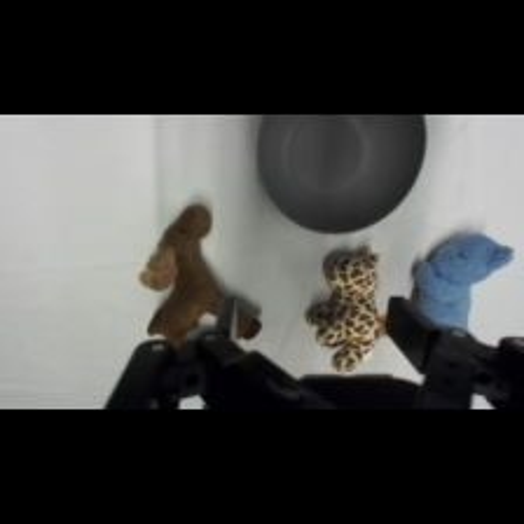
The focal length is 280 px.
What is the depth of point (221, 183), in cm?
36.6
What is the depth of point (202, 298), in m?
0.358
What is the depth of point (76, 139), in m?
0.350
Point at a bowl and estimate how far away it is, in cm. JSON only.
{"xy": [342, 169], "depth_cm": 35.6}
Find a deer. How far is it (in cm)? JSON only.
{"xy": [185, 281], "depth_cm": 35.6}
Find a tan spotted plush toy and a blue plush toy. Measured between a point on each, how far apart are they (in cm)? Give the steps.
Tan spotted plush toy: at (345, 307), depth ~ 36.4 cm
Blue plush toy: at (459, 281), depth ~ 35.3 cm
Gap in the image plane ~ 14.4 cm
Depth gap = 36.4 - 35.3 = 1.1 cm
Straight-line distance = sqrt(gap in the image plane**2 + depth gap**2) = sqrt(14.4**2 + 1.1**2) = 14.4 cm
